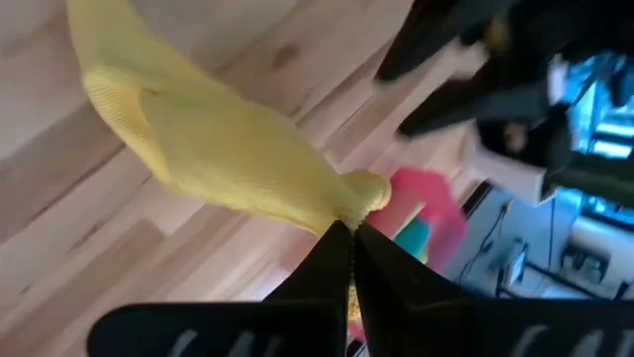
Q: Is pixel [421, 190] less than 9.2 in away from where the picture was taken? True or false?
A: false
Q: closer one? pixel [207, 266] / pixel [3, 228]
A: pixel [3, 228]
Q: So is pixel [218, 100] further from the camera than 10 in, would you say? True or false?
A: false
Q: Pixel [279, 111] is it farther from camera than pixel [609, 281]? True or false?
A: false
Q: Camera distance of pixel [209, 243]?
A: 13.2 in
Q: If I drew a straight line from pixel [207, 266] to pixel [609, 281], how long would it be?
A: 190.5 in
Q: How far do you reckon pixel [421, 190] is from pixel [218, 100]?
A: 16.0 in
